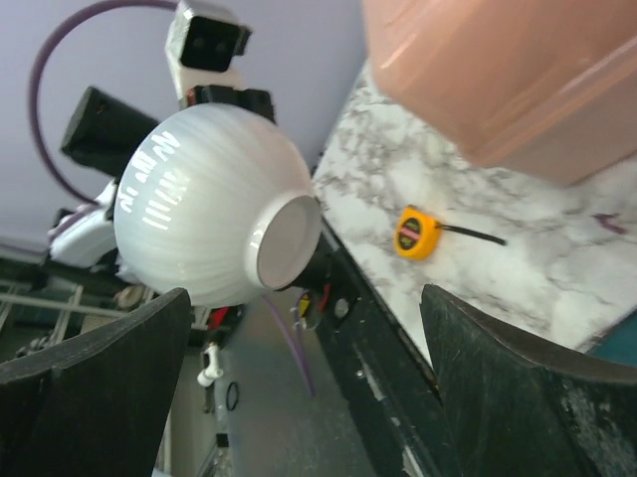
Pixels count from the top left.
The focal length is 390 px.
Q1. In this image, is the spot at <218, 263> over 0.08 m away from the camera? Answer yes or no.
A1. yes

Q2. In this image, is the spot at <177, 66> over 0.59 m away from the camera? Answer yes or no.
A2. no

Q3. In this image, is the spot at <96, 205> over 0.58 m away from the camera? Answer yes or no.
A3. no

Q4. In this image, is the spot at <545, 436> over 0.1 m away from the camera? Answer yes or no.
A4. no

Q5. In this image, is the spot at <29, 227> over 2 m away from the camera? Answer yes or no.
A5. no

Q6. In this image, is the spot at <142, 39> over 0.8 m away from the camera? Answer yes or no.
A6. no

